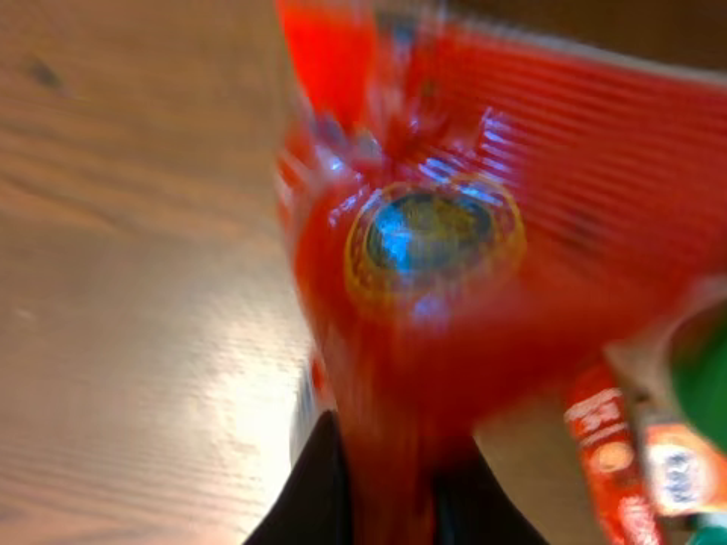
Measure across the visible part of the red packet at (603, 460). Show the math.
True size ≈ 2.6 cm
Endpoints: (584, 466), (633, 452)
Apparent size = √((633 − 584)² + (466 − 452)²) = 51 px
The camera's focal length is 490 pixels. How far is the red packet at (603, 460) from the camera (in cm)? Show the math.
Depth = focal length × true size ÷ apparent size = 490 × 2.6 ÷ 51 = 25.0 cm
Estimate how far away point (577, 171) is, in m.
0.24
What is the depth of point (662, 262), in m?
0.24
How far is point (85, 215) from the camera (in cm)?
25.3
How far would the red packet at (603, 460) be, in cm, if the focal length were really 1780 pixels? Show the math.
Depth = focal length × true size ÷ apparent size = 1780 × 2.6 ÷ 51 = 90.7 cm
